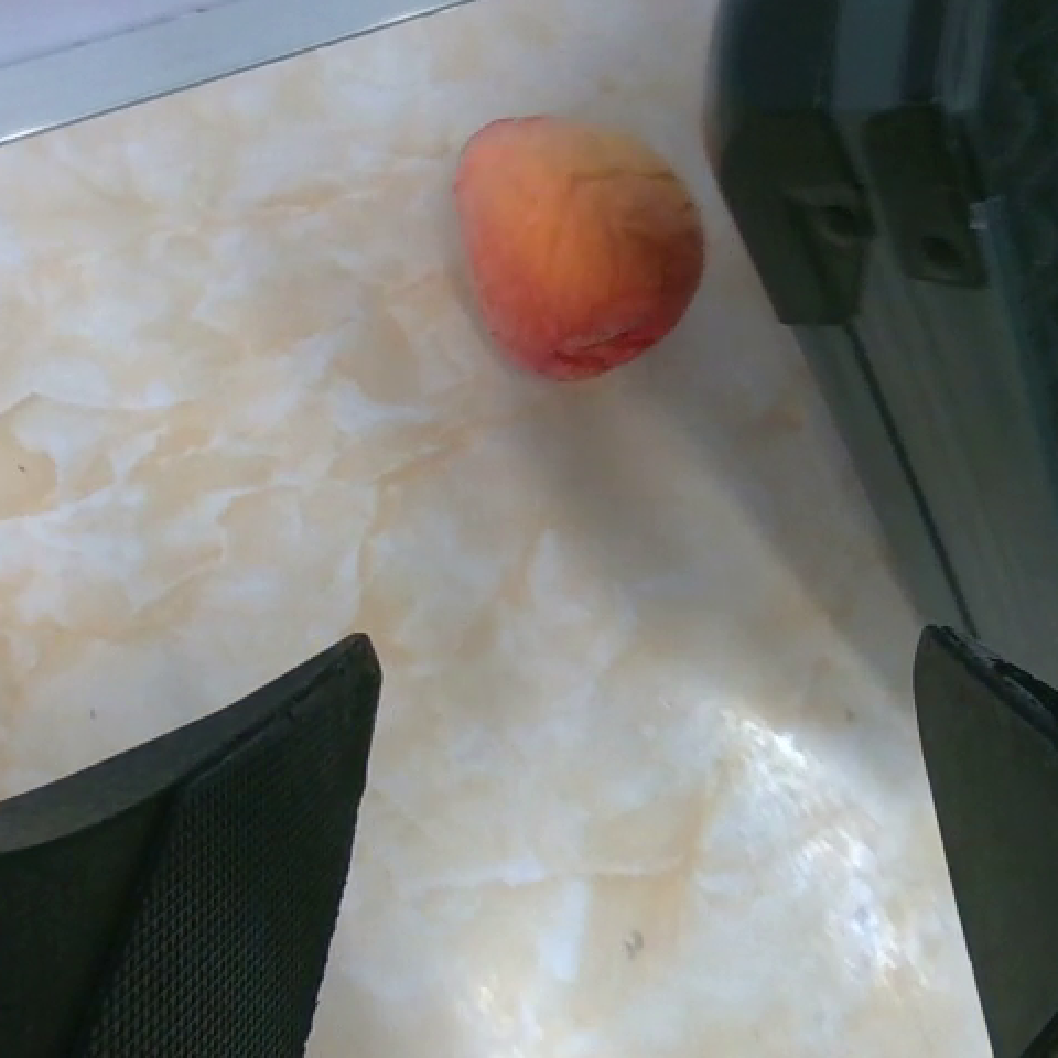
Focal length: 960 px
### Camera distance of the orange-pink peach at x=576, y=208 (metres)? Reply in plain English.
The orange-pink peach at x=576, y=208 sits 0.219 m from the camera.

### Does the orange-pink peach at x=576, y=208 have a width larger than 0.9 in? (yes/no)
yes

